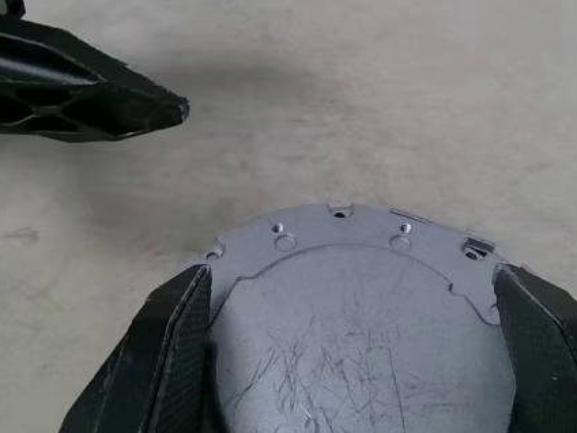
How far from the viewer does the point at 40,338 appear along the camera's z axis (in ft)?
0.423

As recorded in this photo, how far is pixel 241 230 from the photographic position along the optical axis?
123 mm

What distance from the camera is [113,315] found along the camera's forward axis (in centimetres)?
13.4

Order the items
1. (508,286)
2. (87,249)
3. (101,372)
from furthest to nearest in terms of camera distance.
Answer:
(87,249), (508,286), (101,372)

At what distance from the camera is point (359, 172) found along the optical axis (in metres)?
0.169

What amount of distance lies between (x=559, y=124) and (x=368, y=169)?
0.072 meters

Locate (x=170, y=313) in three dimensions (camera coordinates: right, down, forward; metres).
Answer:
(-0.018, 0.015, 0.085)

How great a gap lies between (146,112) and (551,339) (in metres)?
0.086

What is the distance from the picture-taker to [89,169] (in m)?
0.170

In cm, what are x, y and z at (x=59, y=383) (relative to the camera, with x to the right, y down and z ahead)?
(-5.1, 3.7, 12.0)

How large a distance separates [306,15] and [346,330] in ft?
0.585

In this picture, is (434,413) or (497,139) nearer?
(434,413)

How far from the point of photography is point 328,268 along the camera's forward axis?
11.2 centimetres

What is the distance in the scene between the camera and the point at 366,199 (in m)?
0.161

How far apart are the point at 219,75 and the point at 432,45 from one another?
89 mm

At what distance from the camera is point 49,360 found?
124 mm

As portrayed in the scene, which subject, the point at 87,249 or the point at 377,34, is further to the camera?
the point at 377,34

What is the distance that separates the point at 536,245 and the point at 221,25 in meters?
0.163

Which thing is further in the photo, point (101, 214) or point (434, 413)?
point (101, 214)

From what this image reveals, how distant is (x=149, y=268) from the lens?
0.144 metres

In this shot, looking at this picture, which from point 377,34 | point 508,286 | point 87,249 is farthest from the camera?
point 377,34

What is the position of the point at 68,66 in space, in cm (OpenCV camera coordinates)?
(-4.2, -2.9, 10.2)

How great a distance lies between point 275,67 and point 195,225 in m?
0.085
